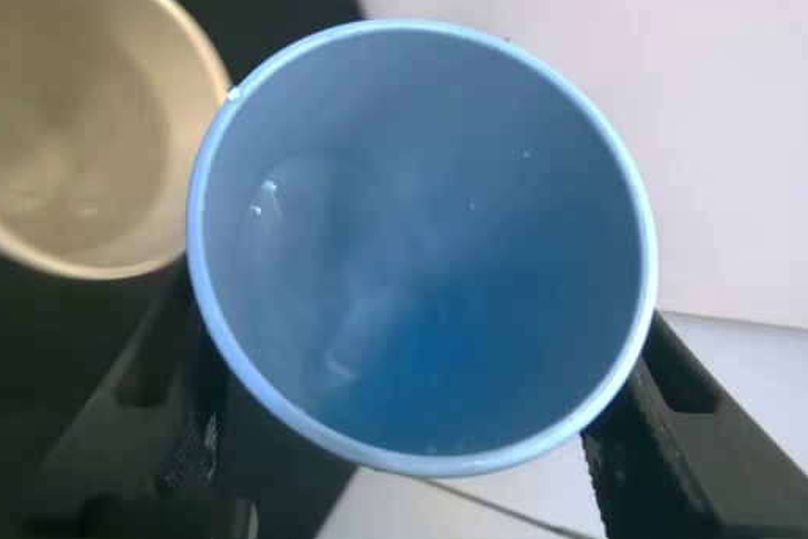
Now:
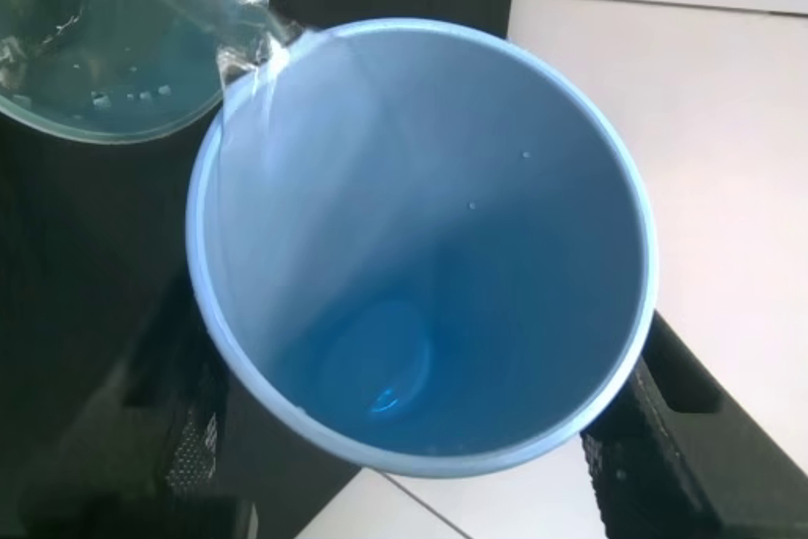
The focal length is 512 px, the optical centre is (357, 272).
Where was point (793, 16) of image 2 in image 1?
out of view
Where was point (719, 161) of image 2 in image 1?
out of view
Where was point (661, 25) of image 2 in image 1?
out of view
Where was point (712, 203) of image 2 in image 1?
out of view
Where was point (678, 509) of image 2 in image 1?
on the gripper
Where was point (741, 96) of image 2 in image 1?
out of view
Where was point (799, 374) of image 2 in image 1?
out of view
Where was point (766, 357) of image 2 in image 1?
out of view
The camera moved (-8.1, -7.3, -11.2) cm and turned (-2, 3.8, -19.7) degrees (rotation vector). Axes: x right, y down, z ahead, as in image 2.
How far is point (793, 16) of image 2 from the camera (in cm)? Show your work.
In image 1: out of view, so can't triangulate
Depth ≈ 32.9 cm
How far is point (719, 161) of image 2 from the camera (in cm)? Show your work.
In image 1: out of view, so can't triangulate
Depth ≈ 38.4 cm
